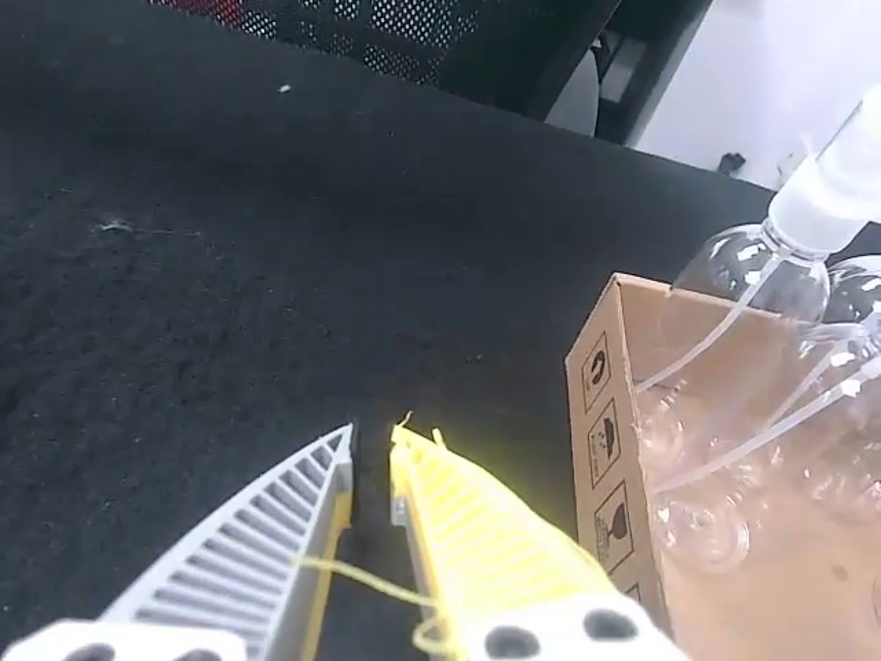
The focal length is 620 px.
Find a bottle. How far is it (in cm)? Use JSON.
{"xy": [766, 267], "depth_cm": 18.6}
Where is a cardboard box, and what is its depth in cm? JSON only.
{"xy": [803, 598], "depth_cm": 22.4}
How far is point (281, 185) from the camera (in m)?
0.306
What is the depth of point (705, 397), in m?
0.248
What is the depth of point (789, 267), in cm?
18.0
